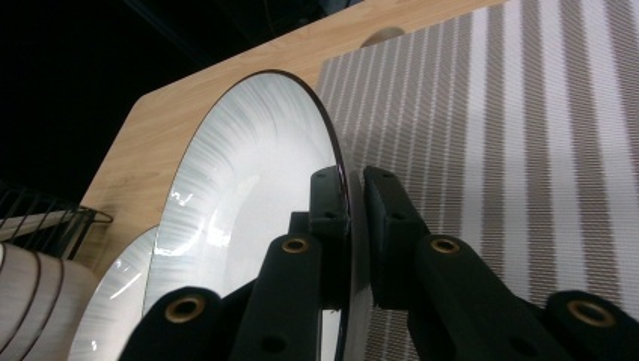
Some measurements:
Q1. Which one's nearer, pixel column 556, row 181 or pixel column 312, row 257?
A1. pixel column 312, row 257

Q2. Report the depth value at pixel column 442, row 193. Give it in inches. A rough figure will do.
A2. 8

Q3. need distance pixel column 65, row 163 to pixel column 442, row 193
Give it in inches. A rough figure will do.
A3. 48

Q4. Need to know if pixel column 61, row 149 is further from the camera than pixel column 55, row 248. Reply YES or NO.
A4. YES.

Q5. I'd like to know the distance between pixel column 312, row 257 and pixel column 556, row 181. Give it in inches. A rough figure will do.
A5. 7

